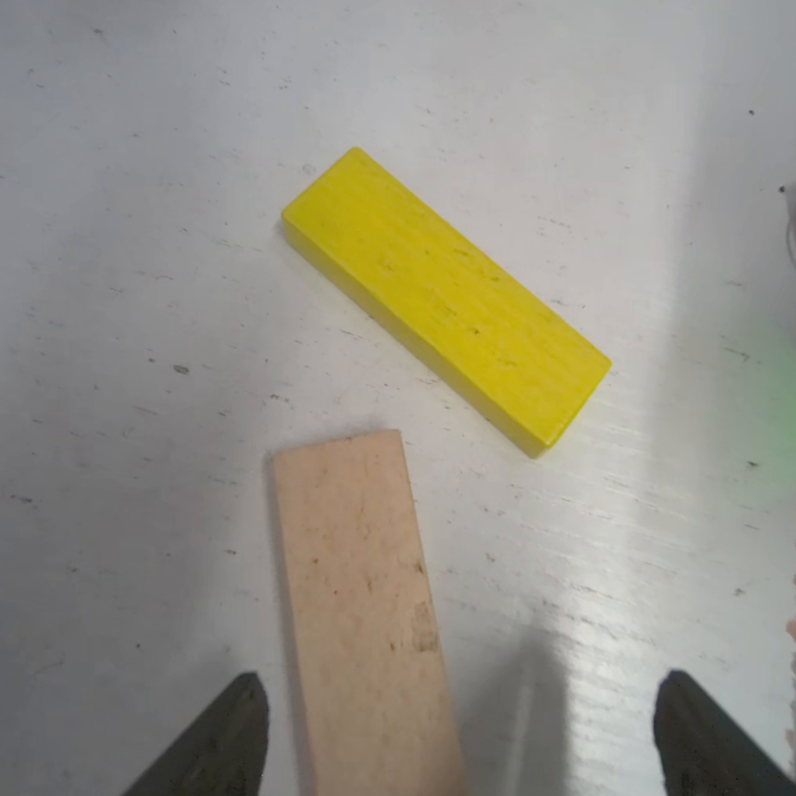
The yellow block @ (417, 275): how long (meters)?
0.09 meters
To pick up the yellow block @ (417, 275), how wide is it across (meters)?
0.03 meters
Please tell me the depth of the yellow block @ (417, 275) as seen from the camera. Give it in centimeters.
13 centimeters
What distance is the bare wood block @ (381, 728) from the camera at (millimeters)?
101 millimeters
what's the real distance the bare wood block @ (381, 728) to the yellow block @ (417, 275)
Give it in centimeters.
9 centimeters
